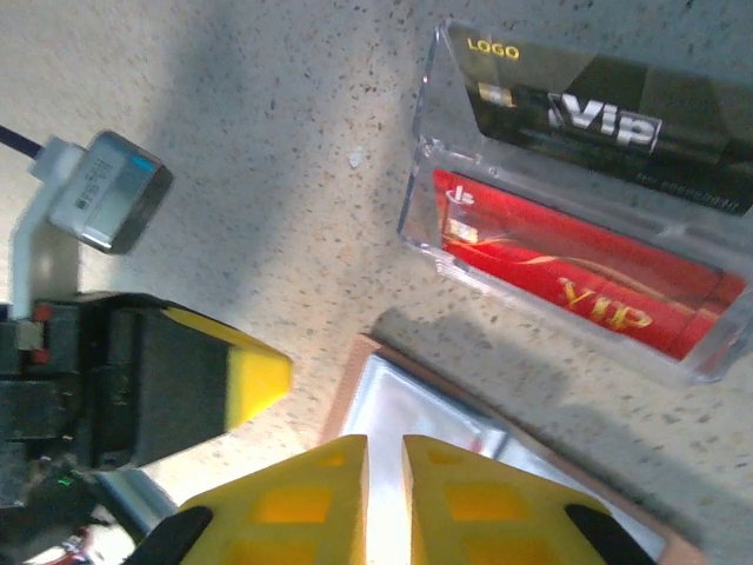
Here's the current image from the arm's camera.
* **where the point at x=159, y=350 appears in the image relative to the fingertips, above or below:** Above.
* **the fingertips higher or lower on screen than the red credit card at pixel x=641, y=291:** Lower.
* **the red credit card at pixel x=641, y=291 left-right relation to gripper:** Right.
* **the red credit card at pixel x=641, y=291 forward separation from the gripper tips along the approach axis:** 4.9 cm.
